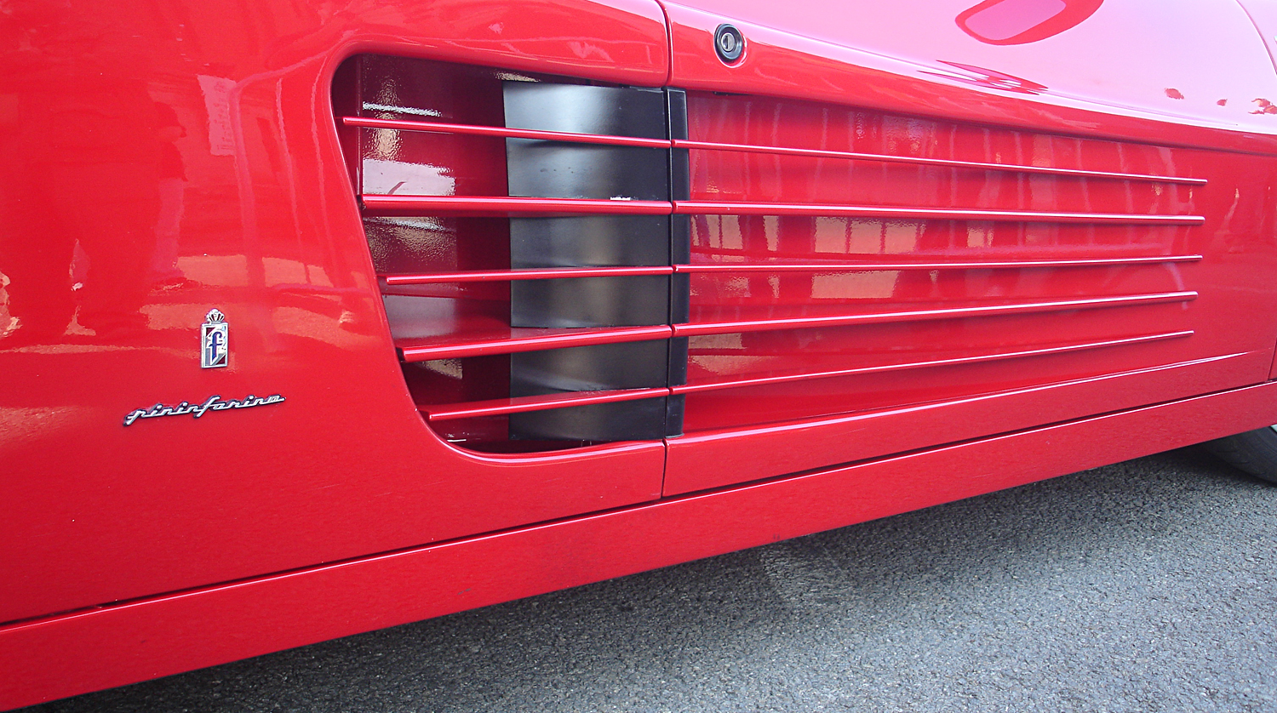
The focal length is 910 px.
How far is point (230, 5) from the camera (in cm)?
65.9
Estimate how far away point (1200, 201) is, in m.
1.21
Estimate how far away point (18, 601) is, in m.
0.66
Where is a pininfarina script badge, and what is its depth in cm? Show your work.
Position in the image: (199, 407)
Edges: (124, 417), (283, 396)
Apparent span = sqrt((283 - 124)^2 + (417 - 396)^2) = 160 px
Physical span ≈ 11.9 cm
Distance from the camera = focal length * physical span / apparent span = 910 * 11.9 / 160 = 67.7 cm
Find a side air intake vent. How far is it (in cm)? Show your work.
Position in the image: (525, 247)
Edges: (429, 63), (621, 437)
Apparent span = sqrt((621 - 429)^2 + (437 - 63)^2) = 420 px
Physical span ≈ 37.6 cm
Distance from the camera = focal length * physical span / apparent span = 910 * 37.6 / 420 = 81.5 cm
